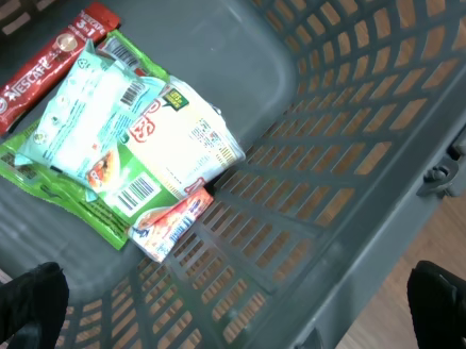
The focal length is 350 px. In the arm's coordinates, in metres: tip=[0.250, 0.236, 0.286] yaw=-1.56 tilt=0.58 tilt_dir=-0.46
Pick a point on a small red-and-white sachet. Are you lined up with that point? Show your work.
Small red-and-white sachet: pixel (169, 220)
Spot straight below the gripper: (169, 211)
Offset right in the image ~ 0.001 m
Offset up in the image ~ -0.009 m
Image right, in the arm's axes = (cos(yaw), sin(yaw)) = (cos(-1.56), sin(-1.56)) = (0.011, -1.000)
Image up, in the arm's axes = (-sin(yaw), cos(yaw)) = (1.000, 0.011)
Move = offset right * image right + offset up * image up = 0.001 * (0.011, -1.000) + (-0.009) * (1.000, 0.011) = (-0.009, -0.001) m
Target = tip + move = (0.250, 0.236) + (-0.009, -0.001) = (0.241, 0.235) m
Length of the move = sqrt((-0.009)**2 + (-0.001)**2) = 0.009 m
Lined up (within 0.02 m)? 0.009 < 0.02, so yes
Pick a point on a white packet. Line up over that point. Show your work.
White packet: pixel (190, 135)
Spot straight below the gripper: (169, 211)
Offset right in the image ~ 0.012 m
Offset up in the image ~ 0.060 m
Image right, in the arm's axes = (cos(yaw), sin(yaw)) = (cos(-1.56), sin(-1.56)) = (0.011, -1.000)
Image up, in the arm's axes = (-sin(yaw), cos(yaw)) = (1.000, 0.011)
Move = offset right * image right + offset up * image up = 0.012 * (0.011, -1.000) + 0.060 * (1.000, 0.011) = (0.060, -0.011) m
Target = tip + move = (0.250, 0.236) + (0.060, -0.011) = (0.310, 0.225) m
Length of the move = sqrt(0.060**2 + (-0.011)**2) = 0.061 m
Already lined up (within 0.02 m)? 0.061 >= 0.02, so no
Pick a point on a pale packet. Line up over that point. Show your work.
Pale packet: pixel (90, 115)
Spot straight below the gripper: (169, 211)
Offset right in the image ~ -0.067 m
Offset up in the image ~ 0.081 m
Image right, in the arm's axes = (cos(yaw), sin(yaw)) = (cos(-1.56), sin(-1.56)) = (0.011, -1.000)
Image up, in the arm's axes = (-sin(yaw), cos(yaw)) = (1.000, 0.011)
Move = offset right * image right + offset up * image up = -0.067 * (0.011, -1.000) + 0.081 * (1.000, 0.011) = (0.080, 0.068) m
Target = tip + move = (0.250, 0.236) + (0.080, 0.068) = (0.330, 0.304) m
Length of the move = sqrt(0.080**2 + 0.068**2) = 0.105 m
Already lined up (within 0.02 m)? 0.105 >= 0.02, so no
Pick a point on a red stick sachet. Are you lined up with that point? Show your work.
Red stick sachet: pixel (43, 72)
Spot straight below the gripper: (169, 211)
Offset right in the image ~ -0.114 m
Offset up in the image ~ 0.124 m
Image right, in the arm's axes = (cos(yaw), sin(yaw)) = (cos(-1.56), sin(-1.56)) = (0.011, -1.000)
Image up, in the arm's axes = (-sin(yaw), cos(yaw)) = (1.000, 0.011)
Move = offset right * image right + offset up * image up = -0.114 * (0.011, -1.000) + 0.124 * (1.000, 0.011) = (0.123, 0.115) m
Target = tip + move = (0.250, 0.236) + (0.123, 0.115) = (0.373, 0.351) m
Length of the move = sqrt(0.123**2 + 0.115**2) = 0.168 m
Lined up (within 0.02 m)? 0.168 >= 0.02, so no
